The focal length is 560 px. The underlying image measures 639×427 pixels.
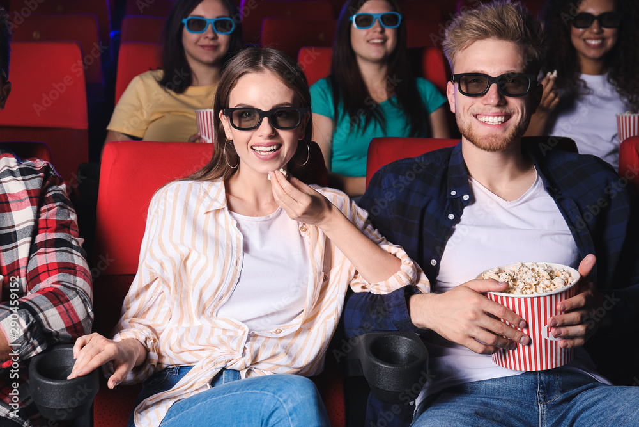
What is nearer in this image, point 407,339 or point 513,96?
point 407,339

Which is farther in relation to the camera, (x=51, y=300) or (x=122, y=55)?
(x=122, y=55)

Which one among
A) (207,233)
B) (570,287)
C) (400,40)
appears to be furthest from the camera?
(400,40)

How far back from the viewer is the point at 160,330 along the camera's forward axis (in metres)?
1.10

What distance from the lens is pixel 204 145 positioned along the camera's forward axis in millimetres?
1363

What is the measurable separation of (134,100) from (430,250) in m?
1.49

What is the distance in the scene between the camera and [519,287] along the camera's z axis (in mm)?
942

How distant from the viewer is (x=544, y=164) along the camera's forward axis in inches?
52.9

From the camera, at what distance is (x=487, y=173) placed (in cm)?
127

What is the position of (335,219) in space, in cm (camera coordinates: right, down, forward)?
(3, 1, 108)

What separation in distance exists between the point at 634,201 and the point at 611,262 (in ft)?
0.54

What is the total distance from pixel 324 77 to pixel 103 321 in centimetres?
133

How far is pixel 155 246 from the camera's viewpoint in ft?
3.60

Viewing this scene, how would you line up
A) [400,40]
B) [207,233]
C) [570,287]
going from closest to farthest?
[570,287]
[207,233]
[400,40]

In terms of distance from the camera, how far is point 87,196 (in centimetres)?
143

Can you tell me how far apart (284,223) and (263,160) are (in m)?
0.14

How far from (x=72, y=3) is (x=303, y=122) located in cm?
296

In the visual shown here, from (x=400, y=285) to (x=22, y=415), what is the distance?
0.72 m

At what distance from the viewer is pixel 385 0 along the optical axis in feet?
7.03

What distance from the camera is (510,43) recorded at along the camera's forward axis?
1204mm

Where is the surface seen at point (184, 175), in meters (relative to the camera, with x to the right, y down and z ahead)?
(-0.32, -0.09, 1.33)

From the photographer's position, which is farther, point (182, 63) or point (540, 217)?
point (182, 63)

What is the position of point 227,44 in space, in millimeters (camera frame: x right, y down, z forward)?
(-368, -673, 2254)
